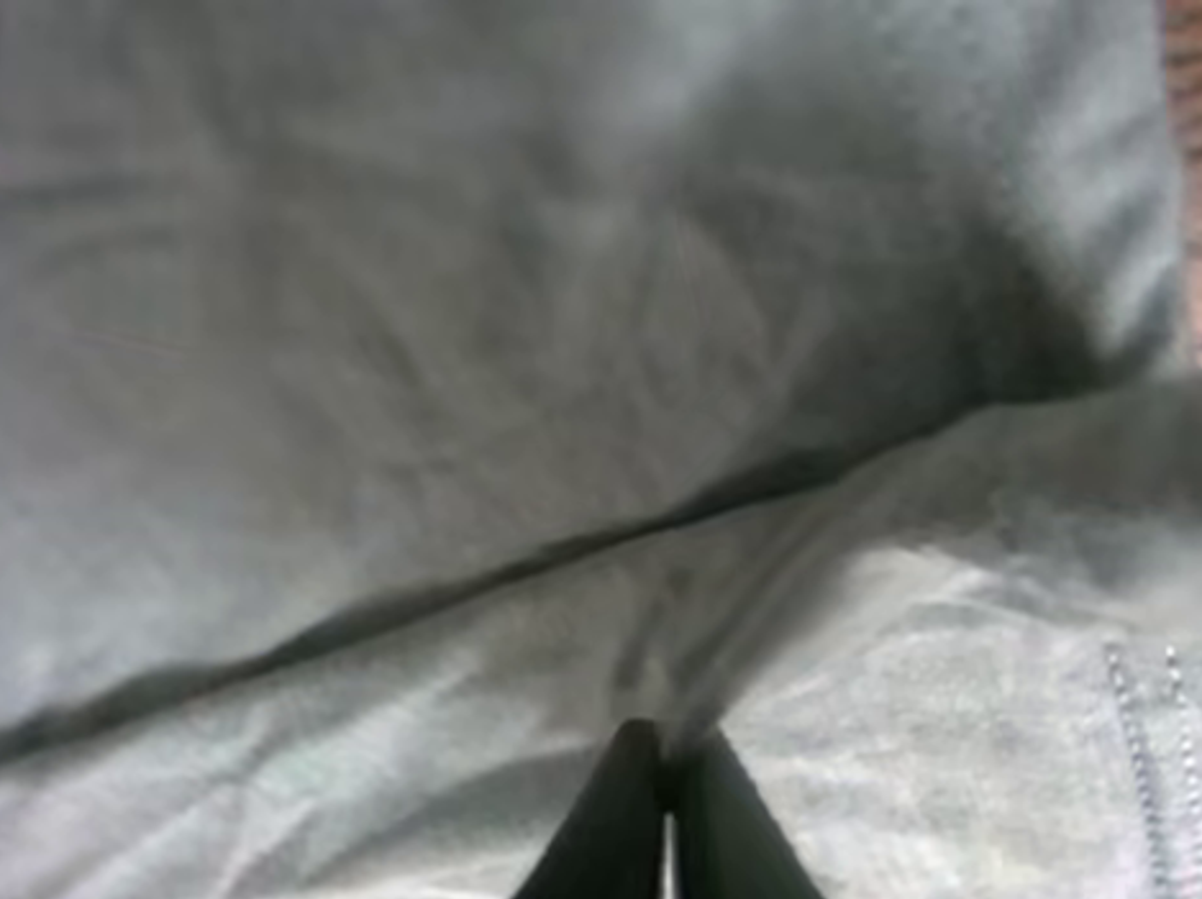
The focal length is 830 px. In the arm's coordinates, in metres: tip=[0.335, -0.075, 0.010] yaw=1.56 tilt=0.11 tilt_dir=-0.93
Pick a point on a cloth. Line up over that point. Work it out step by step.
Cloth: at (524, 372)
Where the gripper would land: (678, 655)
Offset right in the picture ≈ -0.017 m
Offset up in the picture ≈ 0.039 m
Picture right, in the arm's axes = (cos(yaw), sin(yaw)) = (cos(1.56), sin(1.56)) = (0.011, 1.000)
Picture up, in the arm's axes = (-sin(yaw), cos(yaw)) = (-1.000, 0.011)
Move = offset right × picture right + offset up × picture up = -0.017 × (0.011, 1.000) + 0.039 × (-1.000, 0.011) = (-0.039, -0.017) m
Target = tip + move = (0.335, -0.075) + (-0.039, -0.017) = (0.296, -0.092) m
Length of the move = √((-0.039)² + (-0.017)²) = 0.043 m
Lined up to begin with (within 0.02 m)? 0.043 ≥ 0.02, so no
